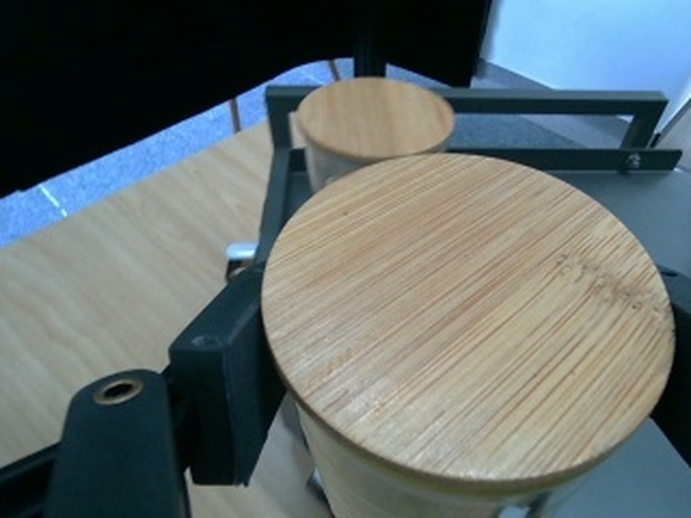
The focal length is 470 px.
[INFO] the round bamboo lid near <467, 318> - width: 5.4 centimetres
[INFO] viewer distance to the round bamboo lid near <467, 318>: 6.1 centimetres
